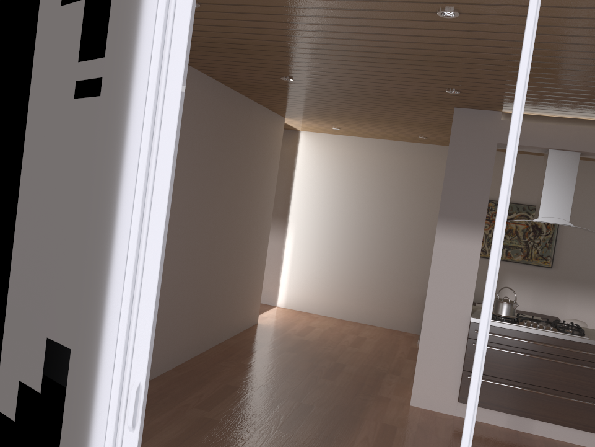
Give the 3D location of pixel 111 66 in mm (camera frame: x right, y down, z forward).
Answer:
(-624, -525, 1841)

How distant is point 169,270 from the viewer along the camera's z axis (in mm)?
4781

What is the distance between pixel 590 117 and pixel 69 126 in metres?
4.12

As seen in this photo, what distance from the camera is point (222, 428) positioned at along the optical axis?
4002 mm

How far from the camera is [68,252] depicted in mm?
1901

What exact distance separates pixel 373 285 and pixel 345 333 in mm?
985

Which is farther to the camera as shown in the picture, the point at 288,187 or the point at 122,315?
the point at 288,187

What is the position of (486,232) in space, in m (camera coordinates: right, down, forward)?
(2.60, 0.13, 7.54)

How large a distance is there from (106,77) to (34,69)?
294mm

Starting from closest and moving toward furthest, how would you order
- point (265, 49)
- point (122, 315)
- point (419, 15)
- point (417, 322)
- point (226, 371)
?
point (122, 315)
point (419, 15)
point (265, 49)
point (226, 371)
point (417, 322)

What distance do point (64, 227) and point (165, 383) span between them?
315 centimetres

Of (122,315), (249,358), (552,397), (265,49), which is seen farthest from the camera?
(249,358)

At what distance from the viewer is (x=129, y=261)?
6.03 ft

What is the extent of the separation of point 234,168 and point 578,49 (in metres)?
3.65

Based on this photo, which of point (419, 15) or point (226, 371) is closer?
point (419, 15)

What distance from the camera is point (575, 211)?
724 cm

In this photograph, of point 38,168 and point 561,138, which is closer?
point 38,168

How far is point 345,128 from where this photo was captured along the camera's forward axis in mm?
7235

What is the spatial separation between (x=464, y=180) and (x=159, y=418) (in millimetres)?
3166

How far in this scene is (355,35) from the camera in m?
3.11

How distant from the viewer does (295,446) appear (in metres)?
3.89

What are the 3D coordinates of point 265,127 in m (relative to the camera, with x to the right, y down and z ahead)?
(-0.38, -1.13, 6.47)

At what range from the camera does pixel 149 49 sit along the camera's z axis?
180 cm
